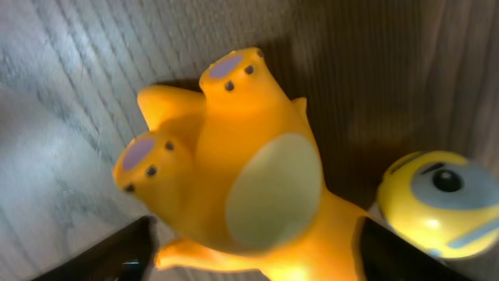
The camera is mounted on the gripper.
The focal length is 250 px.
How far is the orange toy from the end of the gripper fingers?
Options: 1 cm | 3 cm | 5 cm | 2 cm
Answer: 3 cm
